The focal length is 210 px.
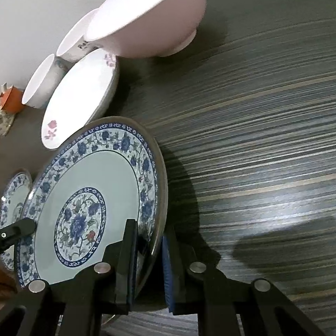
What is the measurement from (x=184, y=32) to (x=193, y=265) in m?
0.195

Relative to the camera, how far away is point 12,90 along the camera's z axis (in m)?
0.479

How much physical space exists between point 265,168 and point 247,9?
199 mm

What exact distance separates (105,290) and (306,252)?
4.75 inches

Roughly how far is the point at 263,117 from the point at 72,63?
319mm

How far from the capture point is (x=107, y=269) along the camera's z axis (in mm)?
78

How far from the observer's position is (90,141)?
0.198 meters

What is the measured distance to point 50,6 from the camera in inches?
13.63

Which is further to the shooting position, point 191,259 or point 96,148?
point 96,148

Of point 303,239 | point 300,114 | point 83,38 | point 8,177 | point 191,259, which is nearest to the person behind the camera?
point 191,259

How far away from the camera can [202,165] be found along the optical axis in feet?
0.559

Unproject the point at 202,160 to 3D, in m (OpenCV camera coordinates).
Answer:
(0.028, -0.006, 0.172)

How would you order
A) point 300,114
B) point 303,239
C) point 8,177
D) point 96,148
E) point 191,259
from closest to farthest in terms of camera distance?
1. point 191,259
2. point 303,239
3. point 300,114
4. point 96,148
5. point 8,177

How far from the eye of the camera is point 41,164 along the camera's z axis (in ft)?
1.075

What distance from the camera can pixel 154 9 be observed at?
0.449ft

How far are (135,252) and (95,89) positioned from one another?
10.20 inches

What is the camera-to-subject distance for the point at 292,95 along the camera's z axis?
145 millimetres

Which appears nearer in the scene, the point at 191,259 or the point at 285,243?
the point at 191,259

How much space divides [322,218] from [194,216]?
9.6 centimetres

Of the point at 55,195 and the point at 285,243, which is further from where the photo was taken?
the point at 55,195

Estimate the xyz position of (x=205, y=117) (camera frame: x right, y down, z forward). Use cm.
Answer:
(3.3, -4.4, 18.3)

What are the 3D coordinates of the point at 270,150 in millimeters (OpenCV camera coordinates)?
(76, -13, 144)

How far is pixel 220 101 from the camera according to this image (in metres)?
0.180
